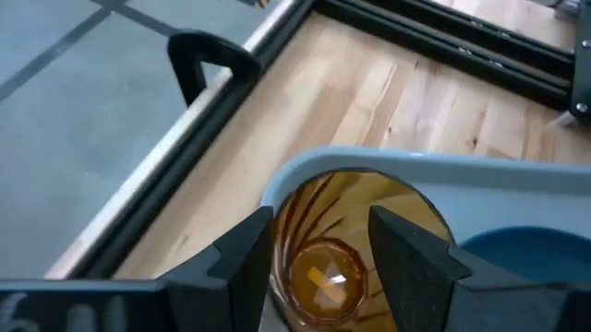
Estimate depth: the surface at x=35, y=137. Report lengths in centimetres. roughly 124.2 centimetres
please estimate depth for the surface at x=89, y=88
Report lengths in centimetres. roughly 137.0 centimetres
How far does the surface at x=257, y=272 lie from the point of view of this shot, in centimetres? roughly 7.8 centimetres
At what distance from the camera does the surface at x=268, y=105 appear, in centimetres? roughly 31.1 centimetres
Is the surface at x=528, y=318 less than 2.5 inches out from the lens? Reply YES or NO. YES
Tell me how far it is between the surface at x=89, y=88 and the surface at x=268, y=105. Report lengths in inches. roughly 56.9 inches
